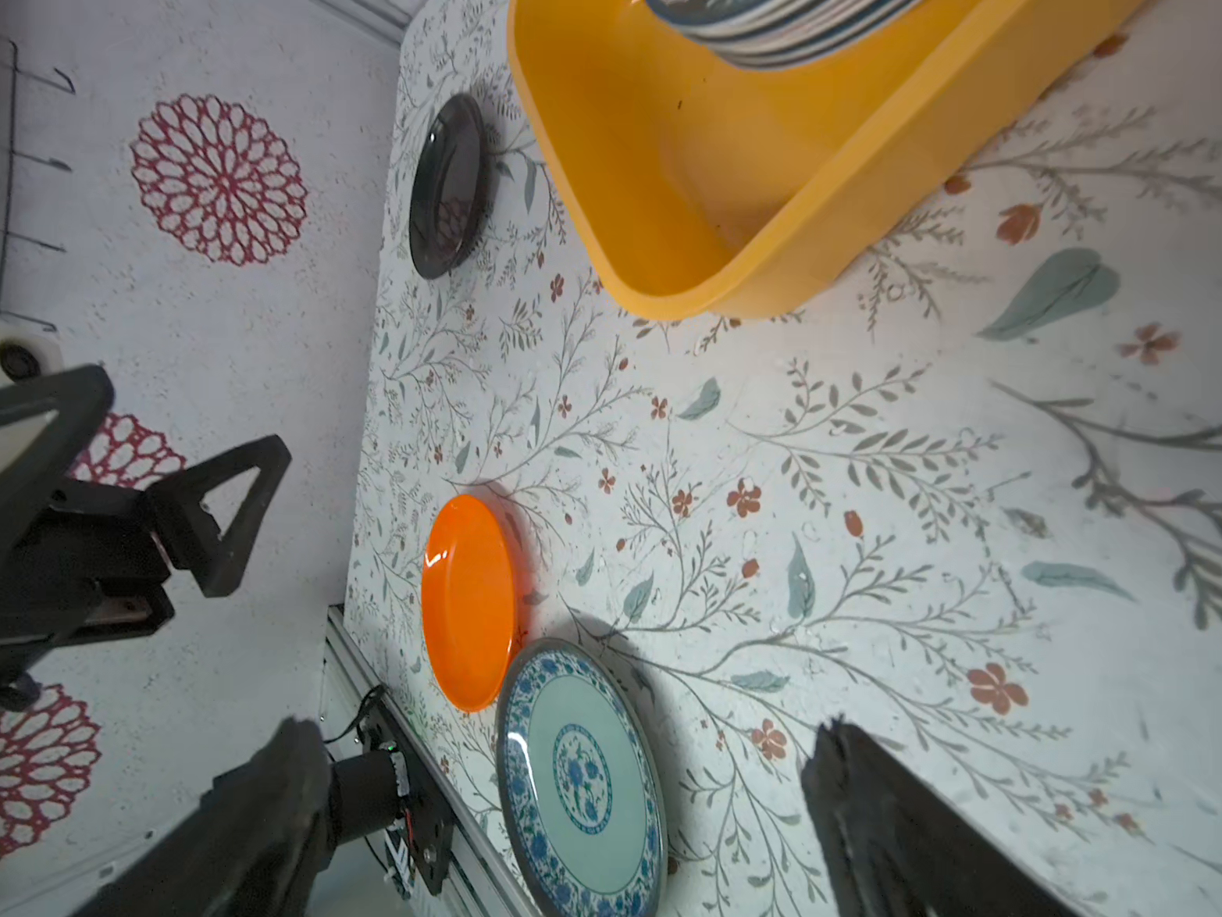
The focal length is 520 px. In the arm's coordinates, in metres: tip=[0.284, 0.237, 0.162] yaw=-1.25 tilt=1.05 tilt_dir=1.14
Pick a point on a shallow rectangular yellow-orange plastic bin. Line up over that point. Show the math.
Shallow rectangular yellow-orange plastic bin: at (732, 180)
Going straight down, the gripper lands at: (901, 652)
Error right in the image ≈ -0.050 m
Error up in the image ≈ 0.195 m
Image right, in the arm's axes = (cos(yaw), sin(yaw)) = (cos(-1.25), sin(-1.25)) = (0.315, -0.949)
Image up, in the arm's axes = (-sin(yaw), cos(yaw)) = (0.949, 0.315)
Move = error right × image right + error up × image up = -0.050 × (0.315, -0.949) + 0.195 × (0.949, 0.315) = (0.169, 0.109) m
New position = tip + move = (0.284, 0.237) + (0.169, 0.109) = (0.453, 0.346) m
Distance to move = √(0.169² + 0.109²) = 0.201 m
Already lined up (within 0.02 m)? 0.201 ≥ 0.02, so no
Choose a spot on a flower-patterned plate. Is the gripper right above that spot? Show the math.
Flower-patterned plate: at (580, 789)
Going straight down, the gripper lands at: (901, 652)
Error right in the image ≈ -0.180 m
Error up in the image ≈ -0.096 m
Image right, in the arm's axes = (cos(yaw), sin(yaw)) = (cos(-1.25), sin(-1.25)) = (0.315, -0.949)
Image up, in the arm's axes = (-sin(yaw), cos(yaw)) = (0.949, 0.315)
Move = error right × image right + error up × image up = -0.180 × (0.315, -0.949) + (-0.096) × (0.949, 0.315) = (-0.148, 0.141) m
New position = tip + move = (0.284, 0.237) + (-0.148, 0.141) = (0.136, 0.378) m
Distance to move = √((-0.148)² + 0.141²) = 0.204 m
Lined up (within 0.02 m)? 0.204 ≥ 0.02, so no
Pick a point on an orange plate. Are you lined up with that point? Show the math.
Orange plate: at (466, 571)
Going straight down, the gripper lands at: (901, 652)
Error right in the image ≈ -0.313 m
Error up in the image ≈ 0.019 m
Image right, in the arm's axes = (cos(yaw), sin(yaw)) = (cos(-1.25), sin(-1.25)) = (0.315, -0.949)
Image up, in the arm's axes = (-sin(yaw), cos(yaw)) = (0.949, 0.315)
Move = error right × image right + error up × image up = -0.313 × (0.315, -0.949) + 0.019 × (0.949, 0.315) = (-0.081, 0.303) m
New position = tip + move = (0.284, 0.237) + (-0.081, 0.303) = (0.203, 0.540) m
Distance to move = √((-0.081)² + 0.303²) = 0.314 m
Lined up (within 0.02 m)? 0.314 ≥ 0.02, so no
